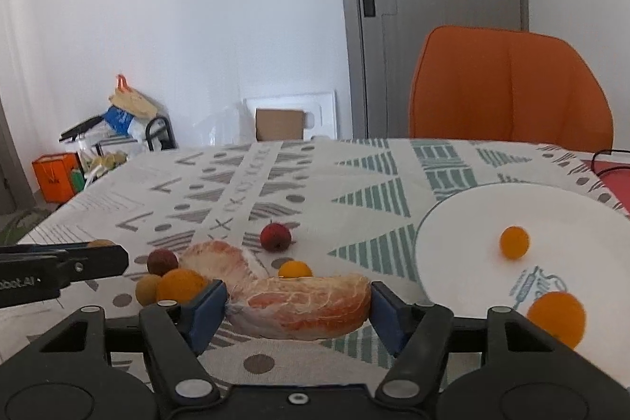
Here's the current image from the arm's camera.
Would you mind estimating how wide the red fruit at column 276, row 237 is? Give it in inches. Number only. 1.0
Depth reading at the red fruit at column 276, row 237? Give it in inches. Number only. 10.9
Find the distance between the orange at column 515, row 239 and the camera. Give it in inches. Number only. 8.8
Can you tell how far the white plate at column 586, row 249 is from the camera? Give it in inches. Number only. 8.2
